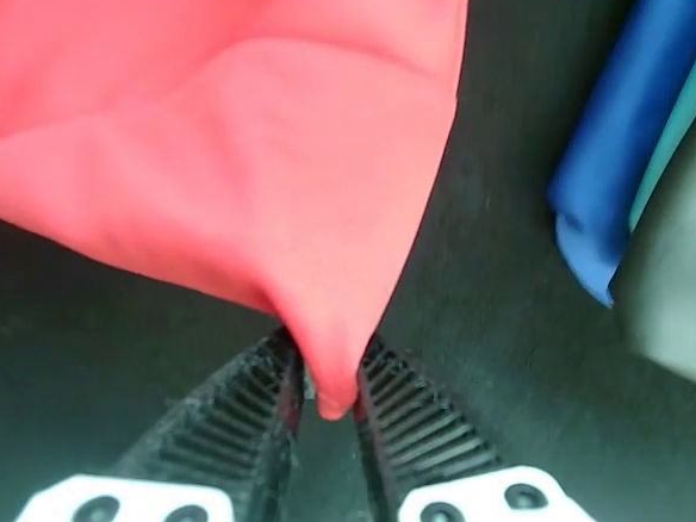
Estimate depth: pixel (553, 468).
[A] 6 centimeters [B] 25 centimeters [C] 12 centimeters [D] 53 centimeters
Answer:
[B] 25 centimeters
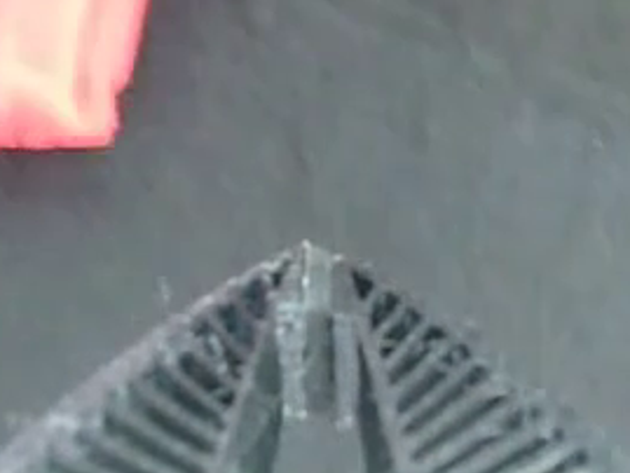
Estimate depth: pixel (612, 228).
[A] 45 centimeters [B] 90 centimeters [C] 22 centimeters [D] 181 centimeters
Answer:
[C] 22 centimeters
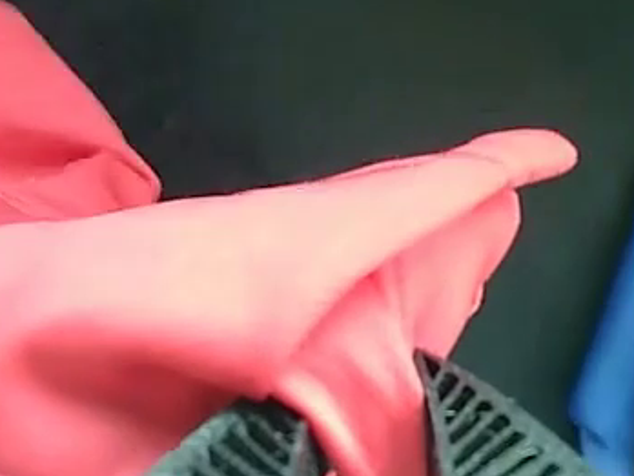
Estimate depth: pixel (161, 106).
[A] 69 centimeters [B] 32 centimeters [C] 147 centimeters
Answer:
[B] 32 centimeters
